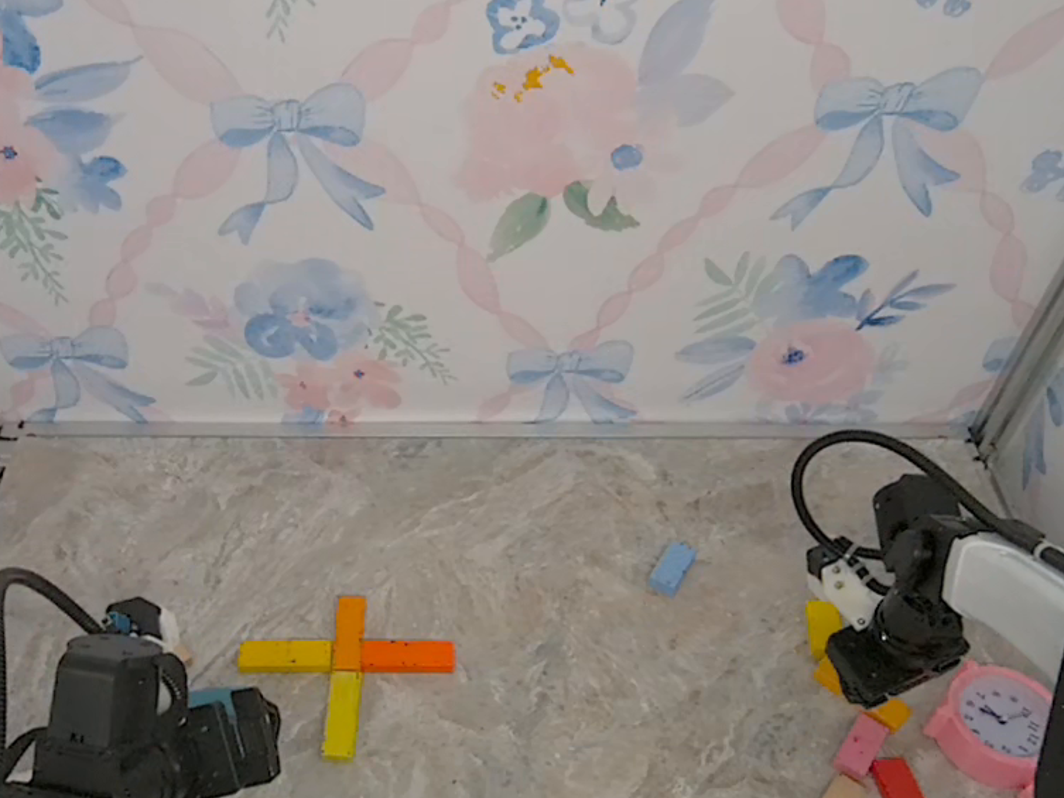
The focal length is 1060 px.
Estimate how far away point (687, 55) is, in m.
0.930
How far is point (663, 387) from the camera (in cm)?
122.3
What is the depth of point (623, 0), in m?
0.899
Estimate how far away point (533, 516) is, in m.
1.149
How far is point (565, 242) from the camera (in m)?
1.074
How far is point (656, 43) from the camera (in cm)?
92.2
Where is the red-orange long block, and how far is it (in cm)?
(377, 654), 102.3 cm
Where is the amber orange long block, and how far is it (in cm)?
(353, 629), 105.2 cm
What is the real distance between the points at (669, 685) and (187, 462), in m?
0.583
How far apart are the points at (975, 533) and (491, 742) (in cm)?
44.9
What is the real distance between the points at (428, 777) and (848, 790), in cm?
37.6
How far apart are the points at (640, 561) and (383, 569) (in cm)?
27.1
